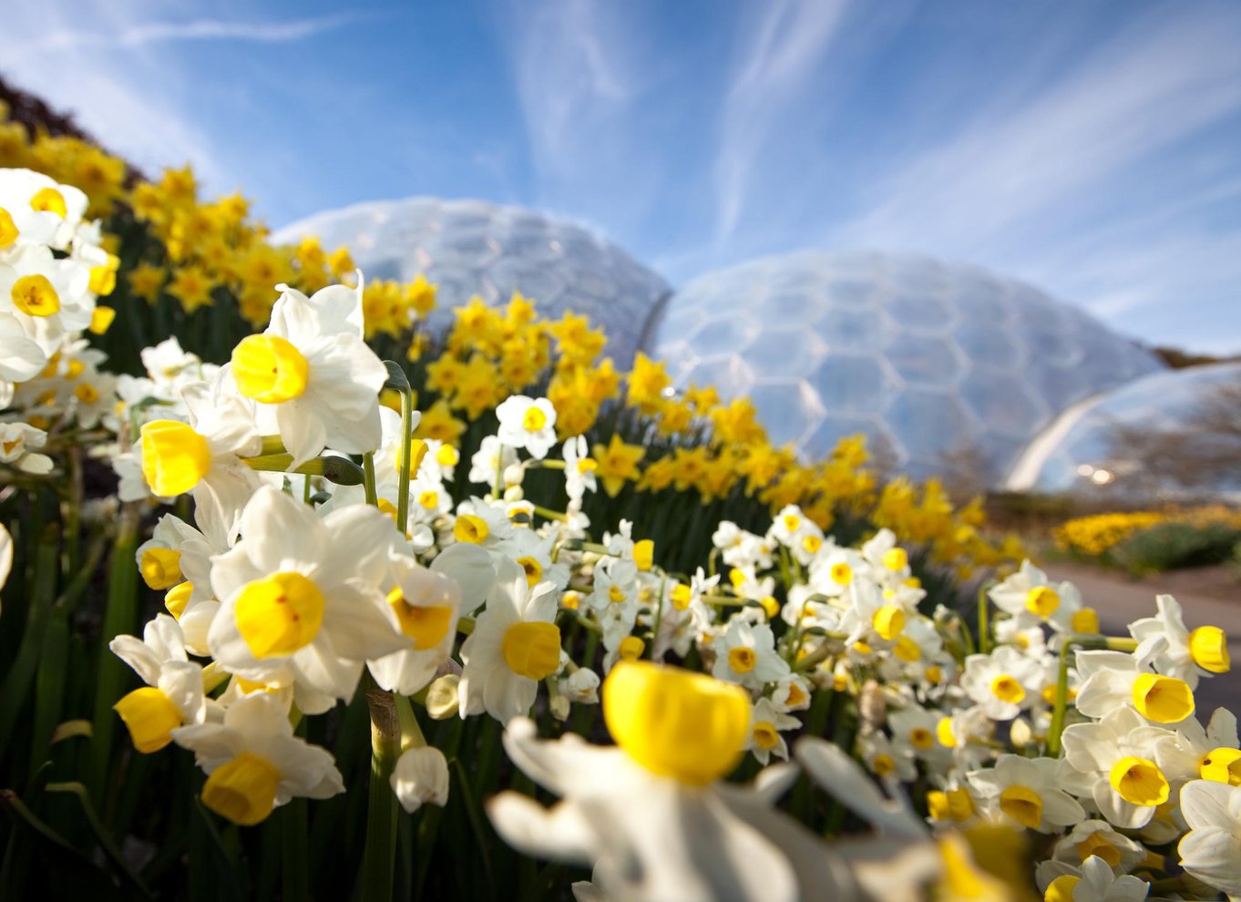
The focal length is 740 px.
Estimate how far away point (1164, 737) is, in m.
0.218
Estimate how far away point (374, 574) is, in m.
0.135
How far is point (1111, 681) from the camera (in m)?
0.234
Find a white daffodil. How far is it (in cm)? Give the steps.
Pixel: (304, 599)
Endpoints: (299, 707), (309, 509)
Apparent size = sqrt((309 - 299)^2 + (707 - 509)^2) = 198 px
Actual size ≈ 3.6 cm
Distance = focal length * actual size / apparent size = 740 * 3.6 / 198 = 13.5 cm
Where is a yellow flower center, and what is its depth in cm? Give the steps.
Pixel: (676, 720)
Endpoints: (603, 689), (741, 747)
Apparent size = sqrt((741 - 603)^2 + (747 - 689)^2) = 150 px
Actual size ≈ 1.9 cm
Distance = focal length * actual size / apparent size = 740 * 1.9 / 150 = 9.4 cm
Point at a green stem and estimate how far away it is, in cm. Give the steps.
Pixel: (405, 458)
Endpoints: (402, 535), (407, 383)
Apparent size = sqrt((407 - 402)^2 + (535 - 383)^2) = 152 px
Actual size ≈ 3.3 cm
Distance = focal length * actual size / apparent size = 740 * 3.3 / 152 = 16.1 cm
